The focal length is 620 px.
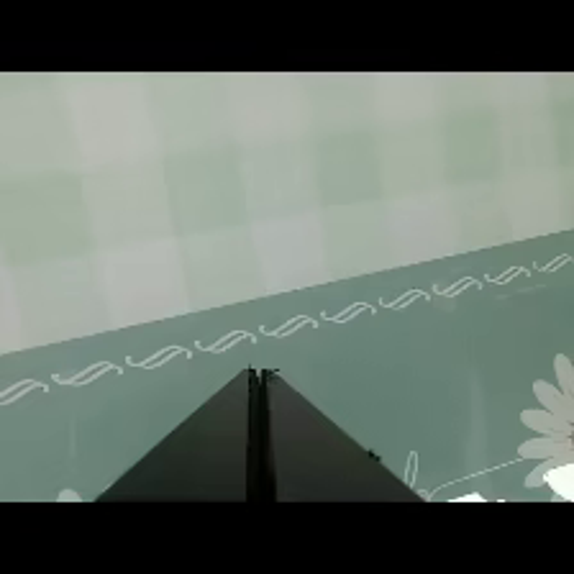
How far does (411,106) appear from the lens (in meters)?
0.344

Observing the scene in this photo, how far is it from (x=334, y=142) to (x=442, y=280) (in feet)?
0.333

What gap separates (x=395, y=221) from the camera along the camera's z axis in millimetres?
345

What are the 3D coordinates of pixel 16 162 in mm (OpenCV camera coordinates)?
(-116, -62, 284)

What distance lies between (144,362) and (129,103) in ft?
0.417

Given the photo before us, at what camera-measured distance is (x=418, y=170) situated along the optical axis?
34.8 centimetres

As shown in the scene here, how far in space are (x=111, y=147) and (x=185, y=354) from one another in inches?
4.27

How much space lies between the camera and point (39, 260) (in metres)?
0.290

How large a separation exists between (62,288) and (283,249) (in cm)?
11.3

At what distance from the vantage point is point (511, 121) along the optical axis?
365 mm

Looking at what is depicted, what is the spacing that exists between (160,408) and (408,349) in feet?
0.471

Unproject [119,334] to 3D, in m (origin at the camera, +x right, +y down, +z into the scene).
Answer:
(-0.073, 0.018, 0.303)

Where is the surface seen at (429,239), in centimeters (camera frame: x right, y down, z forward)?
(9.2, -3.3, 35.2)

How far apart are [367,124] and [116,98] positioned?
0.134m

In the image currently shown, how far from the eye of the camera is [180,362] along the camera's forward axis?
1.027ft

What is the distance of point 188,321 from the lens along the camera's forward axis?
31.3 centimetres

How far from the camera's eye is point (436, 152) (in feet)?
1.151

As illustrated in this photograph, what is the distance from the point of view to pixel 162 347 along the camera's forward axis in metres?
0.310
